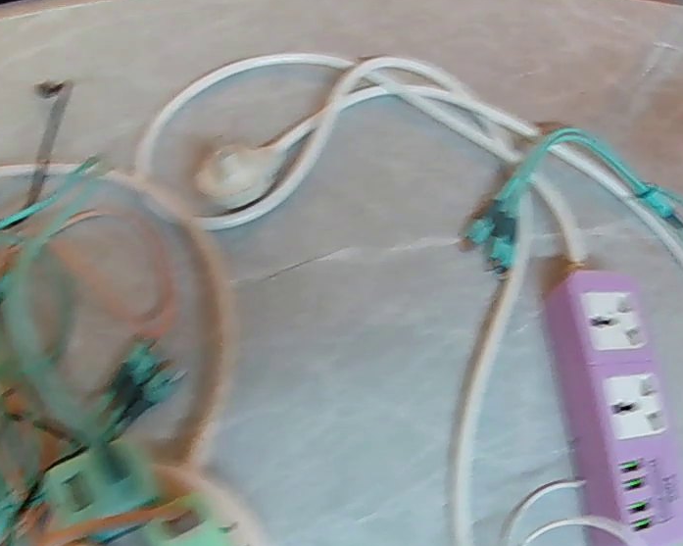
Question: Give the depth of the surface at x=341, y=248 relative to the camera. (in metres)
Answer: 0.36 m.

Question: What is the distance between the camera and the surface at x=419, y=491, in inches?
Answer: 12 in.

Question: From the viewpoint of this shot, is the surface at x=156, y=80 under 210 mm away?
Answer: No.

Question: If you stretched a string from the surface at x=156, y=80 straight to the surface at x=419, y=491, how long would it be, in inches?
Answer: 11 in.

